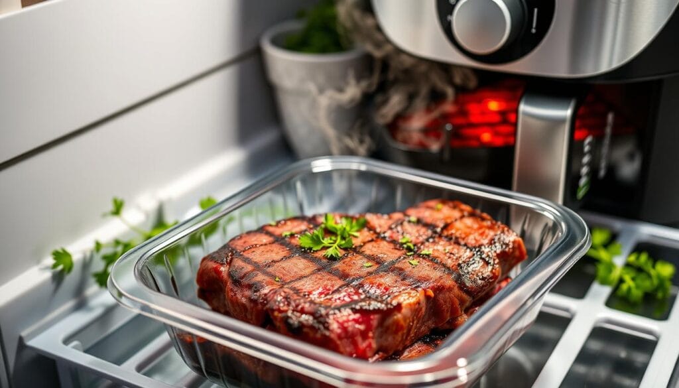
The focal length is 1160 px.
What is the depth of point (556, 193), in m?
0.648
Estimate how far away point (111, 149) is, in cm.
68.2
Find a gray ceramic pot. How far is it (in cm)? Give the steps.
Position in the image: (307, 88)
Edge pixels: (288, 22), (330, 154)
Size in the image = √((330 − 288)² + (154 − 22)²) = 139 px
Physical size ≈ 9.1 cm
Distance from the camera = focal length × physical size / size in the image = 1160 × 9.1 / 139 = 75.9 cm
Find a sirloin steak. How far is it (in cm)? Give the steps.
Position in the image: (365, 278)
Edge pixels: (199, 295), (525, 257)
Size in the image = √((525 − 199)² + (295 − 257)²) = 328 px
Physical size ≈ 16.3 cm
Distance from the camera = focal length × physical size / size in the image = 1160 × 16.3 / 328 = 57.6 cm
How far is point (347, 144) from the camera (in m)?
0.774
